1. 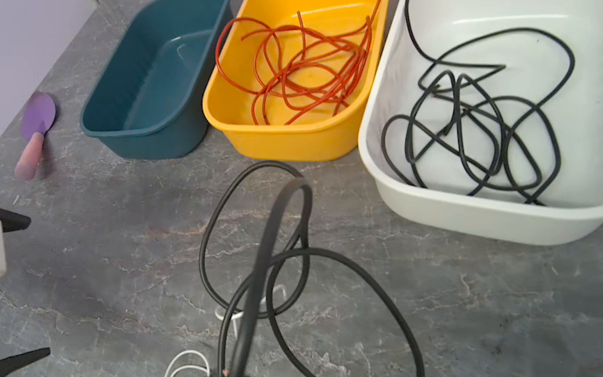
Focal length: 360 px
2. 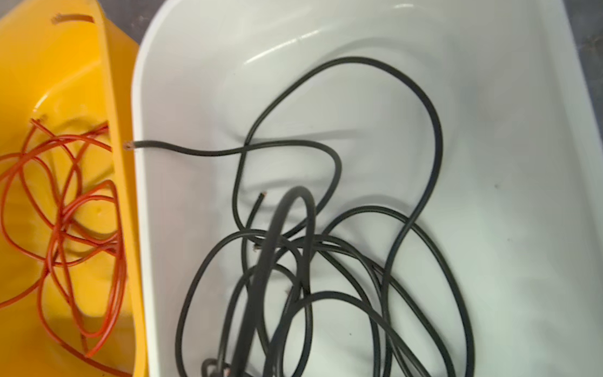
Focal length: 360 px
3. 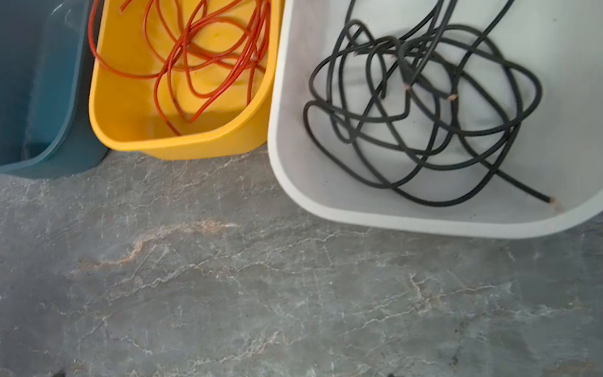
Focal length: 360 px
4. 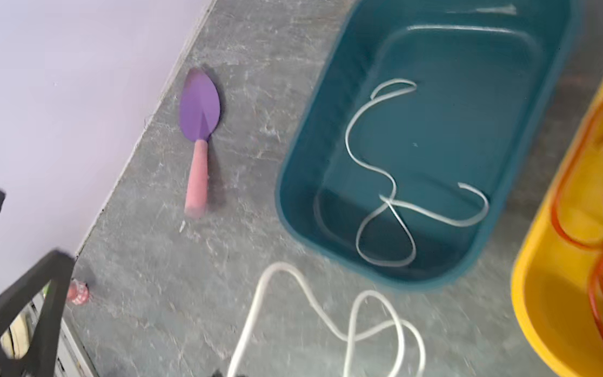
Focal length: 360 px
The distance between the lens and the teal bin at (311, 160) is 36.7 centimeters.
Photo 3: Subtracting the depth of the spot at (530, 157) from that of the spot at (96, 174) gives 9.4 centimeters.
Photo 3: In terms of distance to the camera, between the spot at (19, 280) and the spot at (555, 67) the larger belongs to the spot at (19, 280).
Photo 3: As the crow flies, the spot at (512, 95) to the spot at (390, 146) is 7.3 centimeters.
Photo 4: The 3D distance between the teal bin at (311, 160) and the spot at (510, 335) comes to 19.9 centimeters.
